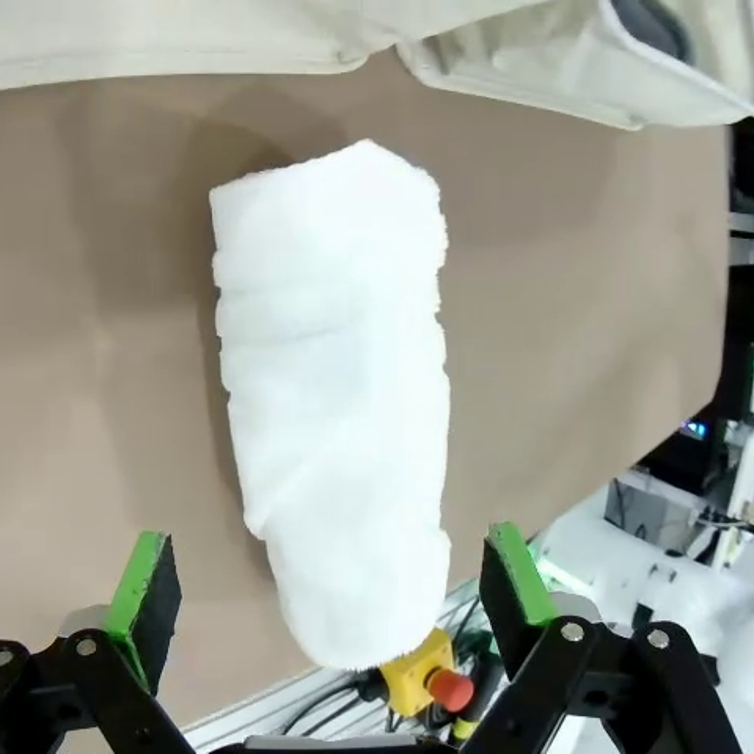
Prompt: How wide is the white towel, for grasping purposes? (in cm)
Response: 8.4 cm.

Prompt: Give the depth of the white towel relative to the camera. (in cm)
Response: 19.5 cm.

